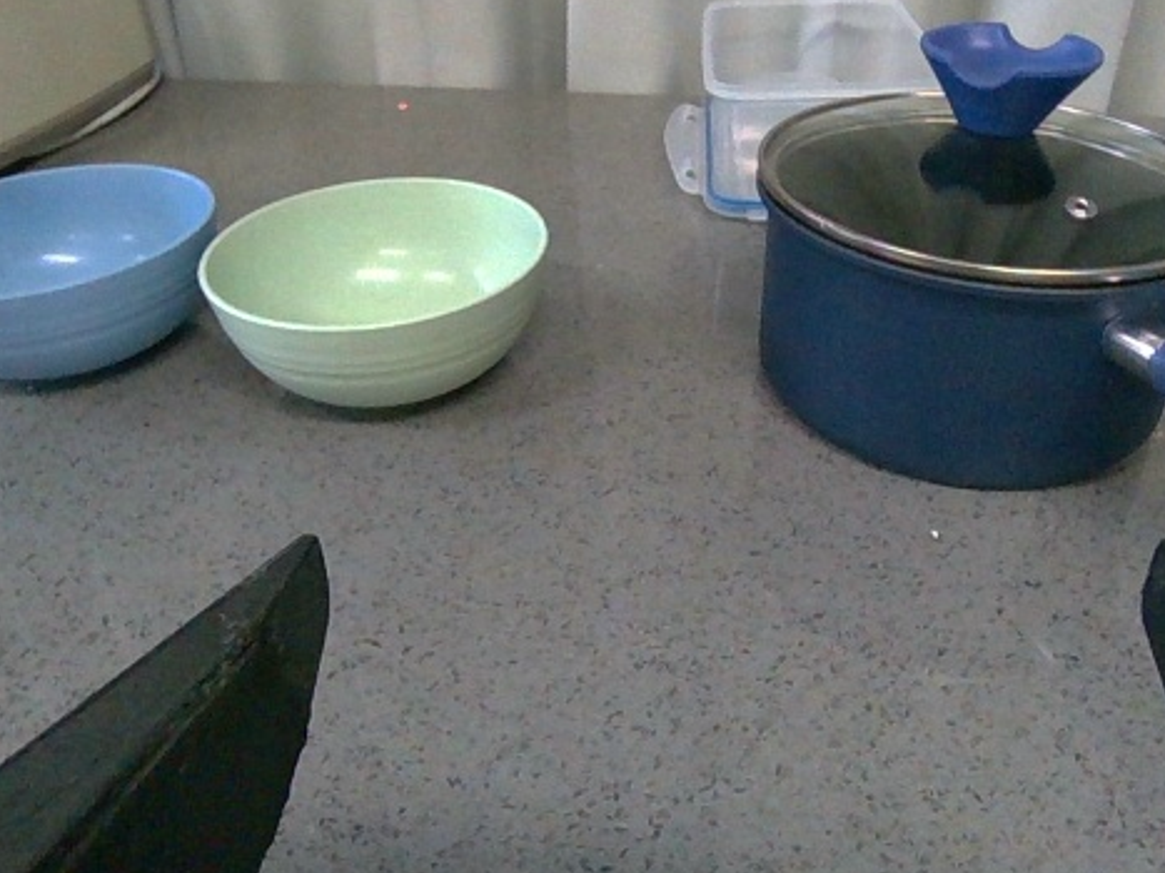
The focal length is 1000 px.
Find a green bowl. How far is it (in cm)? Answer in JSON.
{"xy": [375, 293], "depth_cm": 44.2}
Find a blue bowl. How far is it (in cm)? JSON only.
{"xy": [88, 293], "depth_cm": 36.7}
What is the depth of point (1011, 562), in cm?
31.6
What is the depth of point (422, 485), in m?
0.35
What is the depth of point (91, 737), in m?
0.07
